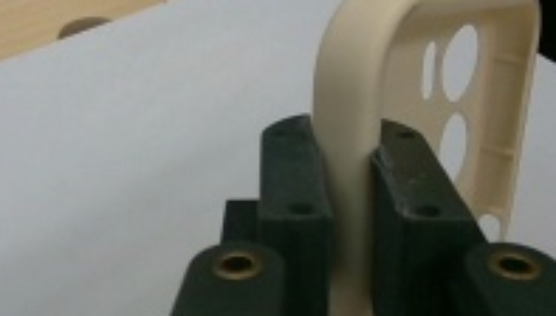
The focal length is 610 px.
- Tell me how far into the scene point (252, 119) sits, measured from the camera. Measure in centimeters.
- 36.5 cm.
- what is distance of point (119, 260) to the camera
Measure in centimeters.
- 28.5 cm.
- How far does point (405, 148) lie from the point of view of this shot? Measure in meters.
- 0.098 m.
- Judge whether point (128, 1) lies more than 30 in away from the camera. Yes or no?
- No.
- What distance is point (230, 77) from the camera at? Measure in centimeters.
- 38.9 cm.
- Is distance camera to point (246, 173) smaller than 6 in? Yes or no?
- No.
